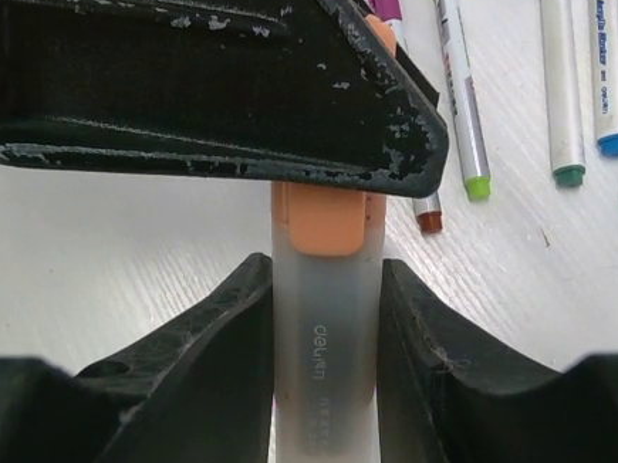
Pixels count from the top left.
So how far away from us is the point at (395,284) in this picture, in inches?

about 4.6 in

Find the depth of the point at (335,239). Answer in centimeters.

about 10.9 cm

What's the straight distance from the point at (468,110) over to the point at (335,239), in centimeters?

about 15.2 cm

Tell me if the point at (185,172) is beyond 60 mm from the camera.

yes

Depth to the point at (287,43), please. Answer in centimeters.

about 8.5 cm

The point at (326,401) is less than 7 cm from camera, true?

no

